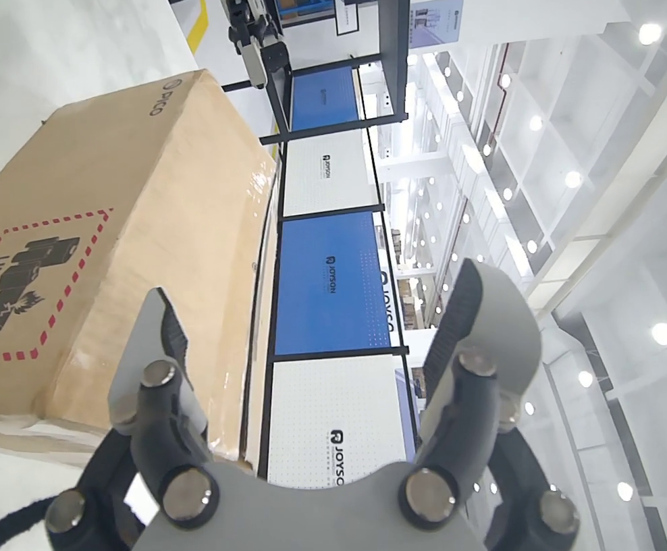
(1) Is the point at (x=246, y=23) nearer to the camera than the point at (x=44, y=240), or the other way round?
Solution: point at (x=44, y=240)
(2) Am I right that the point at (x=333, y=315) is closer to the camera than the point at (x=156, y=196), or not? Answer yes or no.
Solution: No.
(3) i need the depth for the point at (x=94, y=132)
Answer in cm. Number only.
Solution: 23.8
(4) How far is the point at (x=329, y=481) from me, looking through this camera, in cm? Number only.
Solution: 213.5
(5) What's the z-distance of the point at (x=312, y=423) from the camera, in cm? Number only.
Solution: 233.7
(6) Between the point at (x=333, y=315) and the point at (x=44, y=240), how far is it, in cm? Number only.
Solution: 257.9
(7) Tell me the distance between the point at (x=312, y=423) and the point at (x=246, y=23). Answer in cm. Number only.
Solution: 240.0
